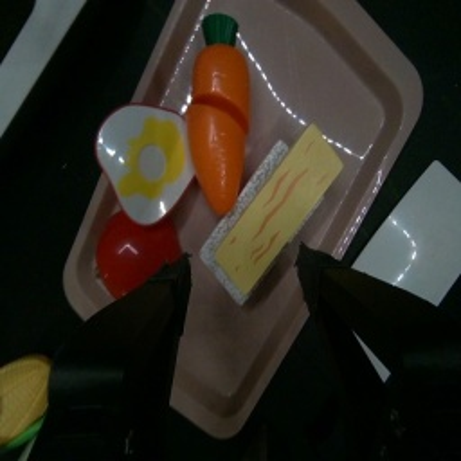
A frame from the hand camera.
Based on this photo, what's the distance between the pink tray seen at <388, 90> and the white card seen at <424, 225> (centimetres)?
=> 6.8
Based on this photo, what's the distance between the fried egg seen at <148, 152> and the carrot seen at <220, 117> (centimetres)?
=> 4.5
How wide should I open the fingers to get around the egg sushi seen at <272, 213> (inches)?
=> 1.3
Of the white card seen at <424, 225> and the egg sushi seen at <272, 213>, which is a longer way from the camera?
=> white card
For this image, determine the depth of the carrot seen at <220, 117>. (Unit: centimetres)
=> 14.7
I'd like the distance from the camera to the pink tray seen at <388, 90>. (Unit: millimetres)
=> 168
